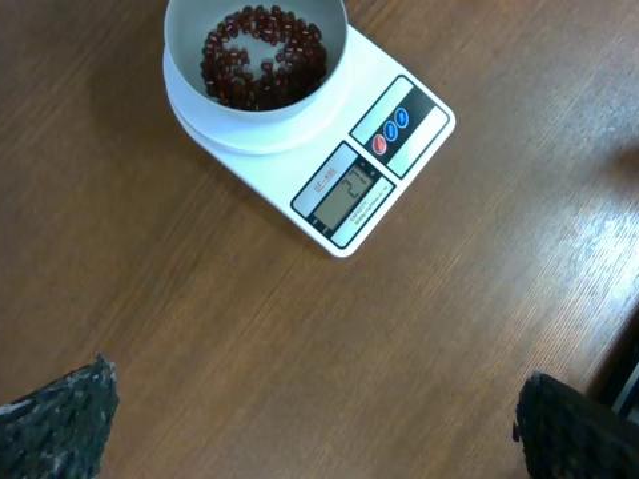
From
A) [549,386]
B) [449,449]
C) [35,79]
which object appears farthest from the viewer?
[35,79]

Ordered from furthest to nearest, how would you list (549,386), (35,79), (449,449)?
(35,79), (449,449), (549,386)

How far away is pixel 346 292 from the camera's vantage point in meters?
0.347

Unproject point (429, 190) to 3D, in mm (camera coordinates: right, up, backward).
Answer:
(91, 41, -359)

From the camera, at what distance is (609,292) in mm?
353

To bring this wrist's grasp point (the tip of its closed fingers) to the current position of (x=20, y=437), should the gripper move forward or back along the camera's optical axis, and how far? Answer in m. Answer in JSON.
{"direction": "back", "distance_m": 0.029}

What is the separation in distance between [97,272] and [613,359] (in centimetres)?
42.2

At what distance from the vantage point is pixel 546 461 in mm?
87

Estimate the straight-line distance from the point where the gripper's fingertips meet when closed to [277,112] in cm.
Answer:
21.7

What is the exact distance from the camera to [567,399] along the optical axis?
0.266 ft

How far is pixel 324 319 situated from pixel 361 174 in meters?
0.118

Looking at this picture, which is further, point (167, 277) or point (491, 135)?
point (491, 135)

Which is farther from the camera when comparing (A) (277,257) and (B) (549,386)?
(A) (277,257)

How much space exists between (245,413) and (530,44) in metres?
0.395

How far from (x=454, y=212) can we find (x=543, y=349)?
132mm

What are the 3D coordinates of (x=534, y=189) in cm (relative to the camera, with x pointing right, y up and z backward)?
(18.2, 4.2, -36.2)

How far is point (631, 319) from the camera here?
0.351 meters

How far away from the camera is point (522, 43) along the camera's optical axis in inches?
14.91

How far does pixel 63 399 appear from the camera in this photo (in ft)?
0.251

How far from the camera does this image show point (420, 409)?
337 mm

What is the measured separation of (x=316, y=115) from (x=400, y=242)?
0.121m

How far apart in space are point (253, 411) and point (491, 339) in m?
0.197

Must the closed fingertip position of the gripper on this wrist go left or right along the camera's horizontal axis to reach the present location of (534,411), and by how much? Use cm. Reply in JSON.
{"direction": "right", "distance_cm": 4.6}

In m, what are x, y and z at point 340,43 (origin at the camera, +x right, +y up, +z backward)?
(0.014, 0.134, -0.294)

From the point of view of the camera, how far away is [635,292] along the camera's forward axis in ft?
1.161

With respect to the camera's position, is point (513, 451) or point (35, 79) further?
point (35, 79)

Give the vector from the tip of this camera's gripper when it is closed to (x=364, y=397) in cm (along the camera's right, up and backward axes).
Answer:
(3.5, -8.9, -24.2)
